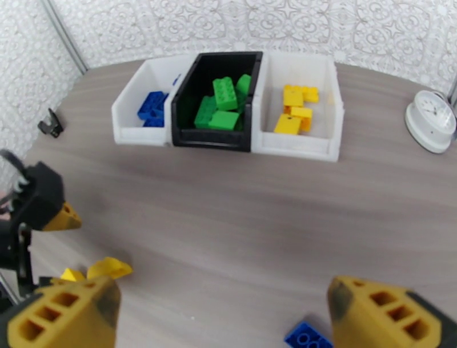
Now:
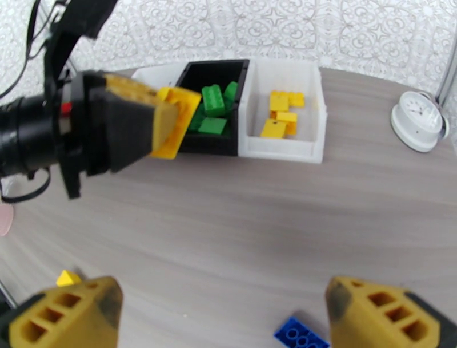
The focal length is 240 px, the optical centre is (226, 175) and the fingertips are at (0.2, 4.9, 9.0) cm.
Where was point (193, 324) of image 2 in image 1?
[201, 326]
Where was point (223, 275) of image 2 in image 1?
[231, 276]
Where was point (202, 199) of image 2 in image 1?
[213, 197]
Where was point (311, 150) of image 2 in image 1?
[327, 148]
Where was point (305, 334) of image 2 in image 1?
[317, 339]
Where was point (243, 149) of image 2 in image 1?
[257, 144]
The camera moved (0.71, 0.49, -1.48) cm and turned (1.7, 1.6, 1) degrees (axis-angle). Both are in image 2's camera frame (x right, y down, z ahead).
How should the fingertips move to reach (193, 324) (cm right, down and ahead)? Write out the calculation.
Same point in image 1: (201, 326)
Lens distortion: too large to triangulate
Depth by eye ≈ 25.1 cm
Right of the camera ≈ -4.1 cm
Down from the camera ≈ 18.4 cm
From the fingertips = (right, down, depth) − fingertips = (-4.1, 18.4, 25.1) − (0.2, 4.9, 9.0) = (-4.3, 13.5, 16.1) cm
Between the fingers? no
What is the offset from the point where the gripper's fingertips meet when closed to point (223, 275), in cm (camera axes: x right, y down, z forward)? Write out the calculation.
Same point in image 1: (231, 276)
Lens distortion: small
Without the rotation = (231, 276) rotated by (-1.7, -1.6, -1) degrees = (226, 284)
Disparity in y = 284 − 275 = 9 px, too small to triangulate
Depth by eye ≈ 28.1 cm
Right of the camera ≈ -0.4 cm
Down from the camera ≈ 12.5 cm
From the fingertips = (right, down, depth) − fingertips = (-0.4, 12.5, 28.1) − (0.2, 4.9, 9.0) = (-0.6, 7.6, 19.1) cm
Between the fingers? no
